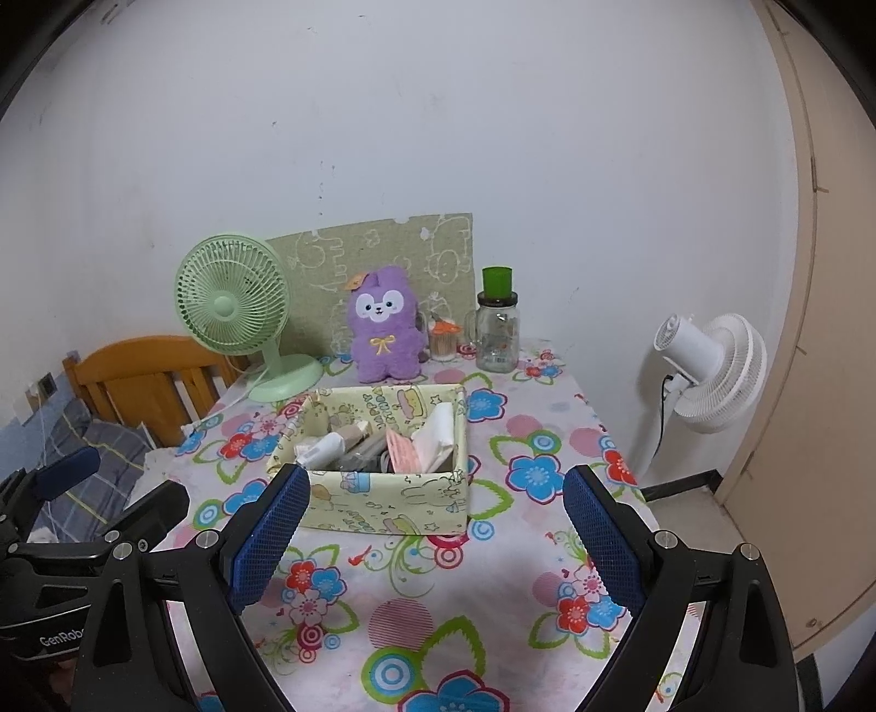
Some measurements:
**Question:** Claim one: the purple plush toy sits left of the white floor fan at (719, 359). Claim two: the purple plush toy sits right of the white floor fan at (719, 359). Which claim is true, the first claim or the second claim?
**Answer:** the first claim

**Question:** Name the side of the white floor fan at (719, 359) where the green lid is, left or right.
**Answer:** left

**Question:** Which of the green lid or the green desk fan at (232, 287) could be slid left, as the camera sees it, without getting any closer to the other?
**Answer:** the green desk fan

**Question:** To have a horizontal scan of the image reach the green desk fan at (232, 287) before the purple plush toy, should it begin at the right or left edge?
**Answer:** left

